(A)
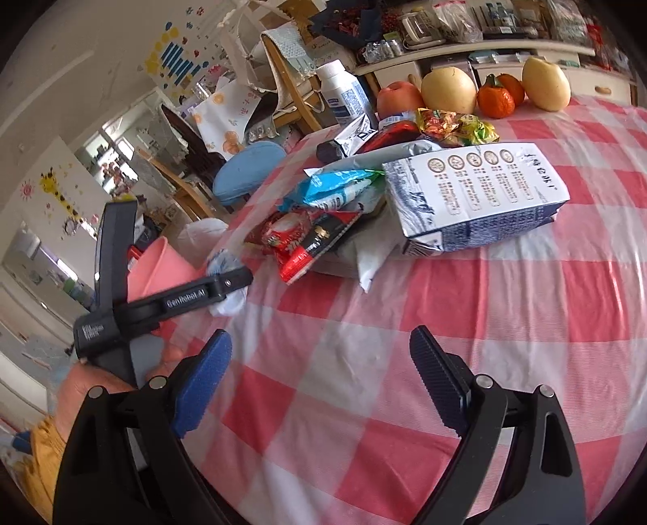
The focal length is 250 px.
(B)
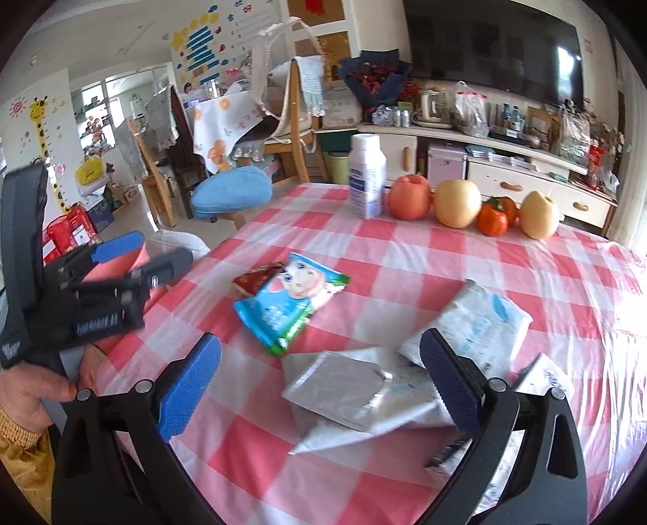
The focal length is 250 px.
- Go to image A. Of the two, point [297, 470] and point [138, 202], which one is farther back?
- point [138, 202]
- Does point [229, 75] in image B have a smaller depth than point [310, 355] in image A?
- no
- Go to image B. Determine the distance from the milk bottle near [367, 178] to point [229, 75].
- 152 cm
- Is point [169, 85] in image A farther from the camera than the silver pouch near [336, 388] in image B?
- yes
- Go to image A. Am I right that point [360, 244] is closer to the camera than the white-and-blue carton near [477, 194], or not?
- no
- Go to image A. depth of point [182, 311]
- 15 cm
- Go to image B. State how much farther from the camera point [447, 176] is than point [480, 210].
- 85 cm
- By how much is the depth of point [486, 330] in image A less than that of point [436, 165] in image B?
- 105 cm
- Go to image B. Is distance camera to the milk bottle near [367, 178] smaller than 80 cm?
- yes
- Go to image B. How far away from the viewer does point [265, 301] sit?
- 24 cm
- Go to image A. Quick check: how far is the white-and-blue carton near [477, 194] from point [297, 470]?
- 20 cm
